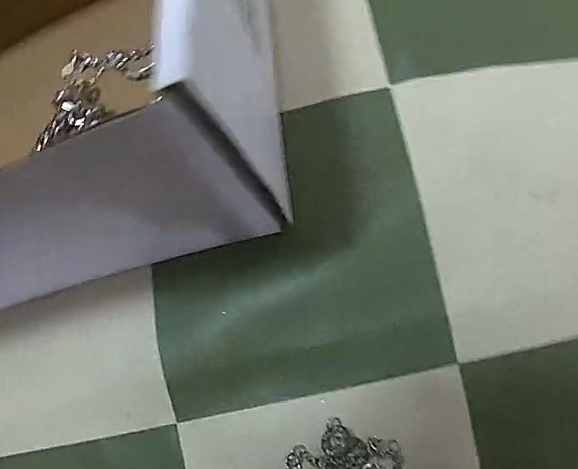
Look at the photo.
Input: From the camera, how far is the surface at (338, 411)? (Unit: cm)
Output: 12.2
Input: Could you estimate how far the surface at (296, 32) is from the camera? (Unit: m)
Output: 0.156
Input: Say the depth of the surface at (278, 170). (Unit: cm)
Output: 13.0
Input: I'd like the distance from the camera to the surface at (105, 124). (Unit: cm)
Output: 7.6
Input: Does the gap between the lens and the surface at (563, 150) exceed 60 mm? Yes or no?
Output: yes
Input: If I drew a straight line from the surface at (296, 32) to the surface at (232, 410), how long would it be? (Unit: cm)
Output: 11.4
